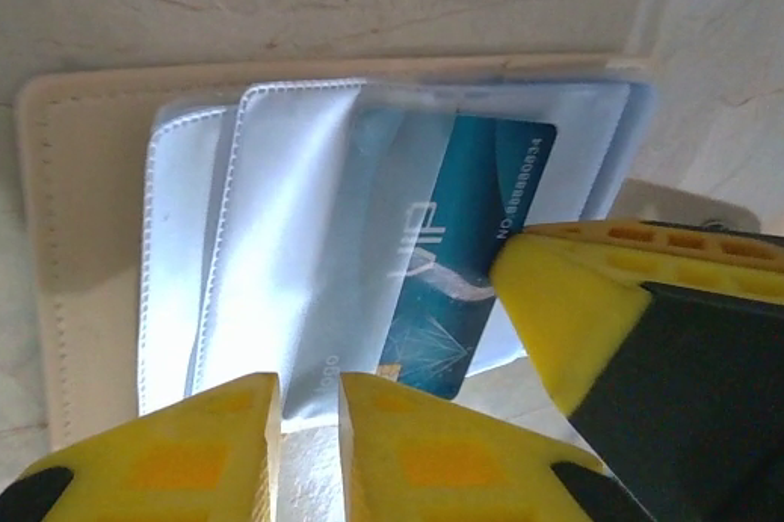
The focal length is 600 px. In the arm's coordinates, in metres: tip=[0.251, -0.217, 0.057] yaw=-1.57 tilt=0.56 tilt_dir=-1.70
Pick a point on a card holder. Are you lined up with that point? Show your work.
Card holder: pixel (281, 208)
Spot straight below the gripper: (211, 277)
Error right in the picture ≈ 0.016 m
Error up in the picture ≈ 0.012 m
Picture right, in the arm's axes = (cos(yaw), sin(yaw)) = (cos(-1.57), sin(-1.57)) = (0.001, -1.000)
Picture up, in the arm's axes = (-sin(yaw), cos(yaw)) = (1.000, 0.001)
Move = error right * picture right + error up * picture up = 0.016 * (0.001, -1.000) + 0.012 * (1.000, 0.001) = (0.012, -0.016) m
New position = tip + move = (0.251, -0.217) + (0.012, -0.016) = (0.263, -0.233) m
Distance to move = sqrt(0.012^2 + (-0.016)^2) = 0.02000 m
Lined up (within 0.02 m)? 0.02000 >= 0.02, so no
